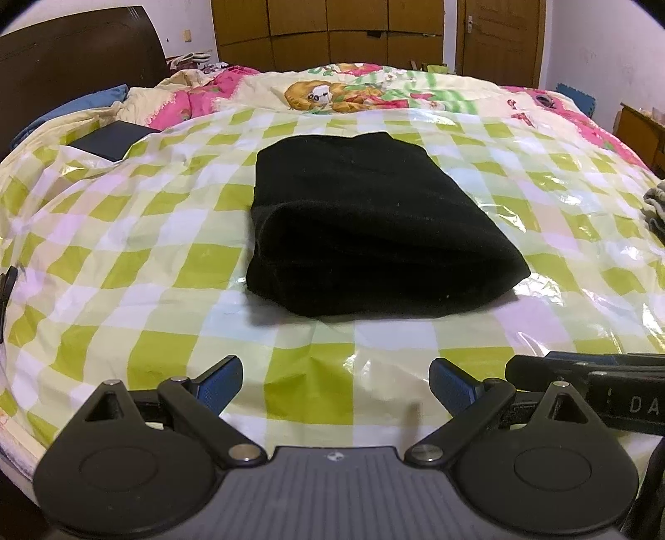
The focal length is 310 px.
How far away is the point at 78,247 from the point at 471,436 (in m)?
0.444

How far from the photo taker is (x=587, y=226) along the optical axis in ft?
0.998

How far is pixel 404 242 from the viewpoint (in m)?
0.197

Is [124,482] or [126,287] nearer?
[124,482]

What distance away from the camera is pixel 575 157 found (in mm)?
446

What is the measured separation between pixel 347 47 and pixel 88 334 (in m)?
2.335

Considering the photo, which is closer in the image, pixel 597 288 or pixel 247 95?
pixel 597 288

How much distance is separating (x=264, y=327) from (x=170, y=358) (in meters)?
0.072

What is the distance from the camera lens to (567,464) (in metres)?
0.043

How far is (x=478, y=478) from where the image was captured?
0.045 metres

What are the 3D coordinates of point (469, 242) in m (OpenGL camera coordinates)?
(0.094, 0.032, -0.198)

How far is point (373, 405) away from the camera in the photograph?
0.167 meters

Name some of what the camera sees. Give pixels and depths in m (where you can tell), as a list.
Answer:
- dark box (110,141): 0.509 m
- sheet (137,232): 0.311 m
- blue pillow (79,108)
- pants (366,232): 0.193 m

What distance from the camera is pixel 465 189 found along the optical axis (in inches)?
13.35

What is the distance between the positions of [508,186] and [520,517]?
16.24 inches

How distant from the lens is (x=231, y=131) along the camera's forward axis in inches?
20.42

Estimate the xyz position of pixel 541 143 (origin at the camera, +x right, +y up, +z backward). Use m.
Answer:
(0.429, 0.300, -0.482)

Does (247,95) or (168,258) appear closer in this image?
(168,258)
